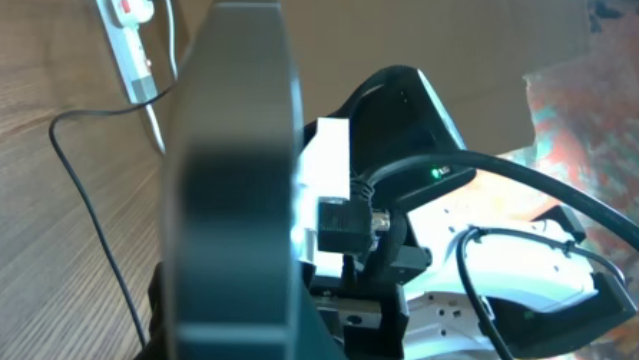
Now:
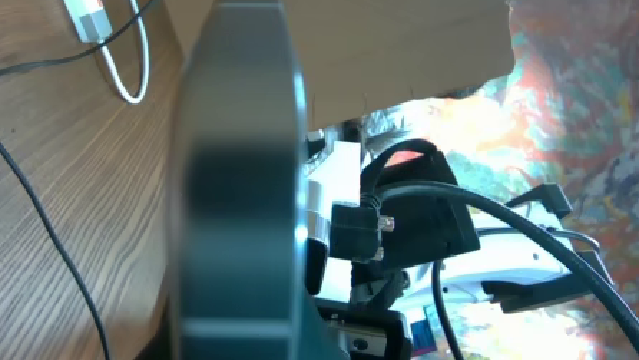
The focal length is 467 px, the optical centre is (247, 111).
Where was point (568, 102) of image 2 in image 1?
[602, 178]
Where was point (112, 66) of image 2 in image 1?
[155, 125]
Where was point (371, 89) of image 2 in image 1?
hidden
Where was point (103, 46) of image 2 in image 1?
[148, 105]
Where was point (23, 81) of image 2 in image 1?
[84, 134]
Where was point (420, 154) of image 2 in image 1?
moved
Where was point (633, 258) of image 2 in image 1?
out of view
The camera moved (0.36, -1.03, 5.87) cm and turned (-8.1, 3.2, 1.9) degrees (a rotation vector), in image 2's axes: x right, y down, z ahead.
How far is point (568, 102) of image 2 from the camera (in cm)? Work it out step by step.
Match in image 1: (602, 178)
Lens distortion: small
Corrected for the turn = (602, 178) rotated by (8.1, -3.2, -1.9) degrees = (561, 99)
Parallax in x = 561 − 568 = -7 px, too small to triangulate
Depth ≈ 254.8 cm
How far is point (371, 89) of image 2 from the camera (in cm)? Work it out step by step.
Match in image 1: hidden, so can't triangulate
Depth ≈ 98.2 cm
